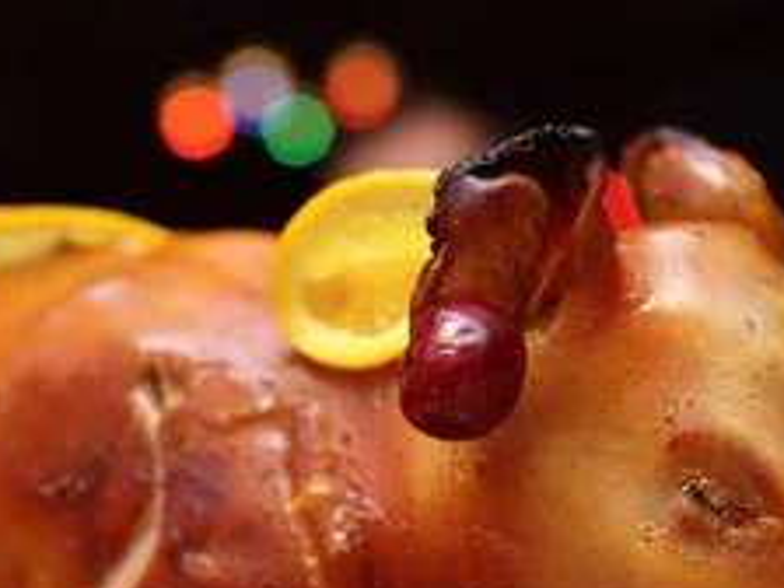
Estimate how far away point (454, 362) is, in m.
0.684
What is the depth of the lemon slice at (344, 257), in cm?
74.8
